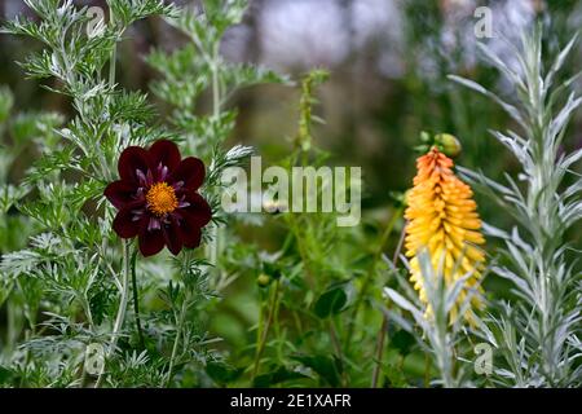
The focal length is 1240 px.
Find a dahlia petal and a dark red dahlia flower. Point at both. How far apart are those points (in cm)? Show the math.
Dahlia petal: pixel (164, 158), depth ≈ 103.6 cm
Dark red dahlia flower: pixel (159, 198), depth ≈ 102.3 cm
Offset in the image plane ≈ 3.4 cm
Depth offset = 103.6 - 102.3 = 1.3 cm
Distance = √(offset in the image plane² + depth offset²) = √(3.4² + 1.3²) = 3.6 cm
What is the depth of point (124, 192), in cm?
101.8
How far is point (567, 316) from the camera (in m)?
0.96
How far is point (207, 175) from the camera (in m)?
1.04
